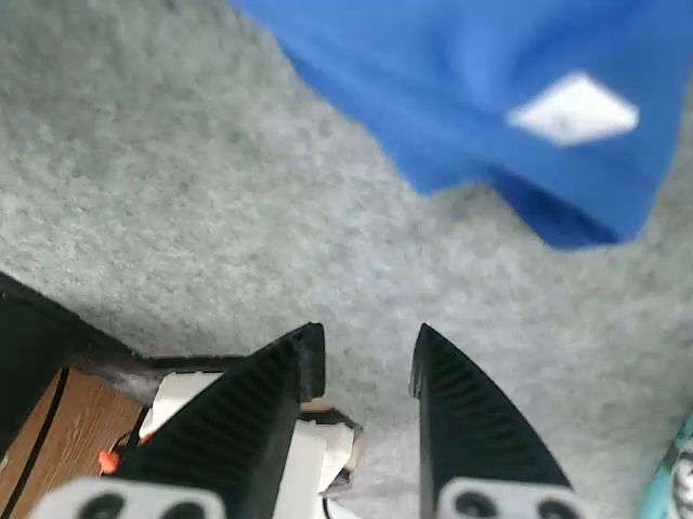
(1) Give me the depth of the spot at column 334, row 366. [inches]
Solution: 9 inches
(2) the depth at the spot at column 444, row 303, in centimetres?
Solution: 18 centimetres
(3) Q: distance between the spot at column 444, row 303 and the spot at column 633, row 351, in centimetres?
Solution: 8 centimetres
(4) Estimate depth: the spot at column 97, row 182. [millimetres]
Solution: 163 millimetres
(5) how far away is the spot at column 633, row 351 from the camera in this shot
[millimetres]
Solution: 189 millimetres
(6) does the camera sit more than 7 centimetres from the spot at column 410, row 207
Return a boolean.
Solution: true
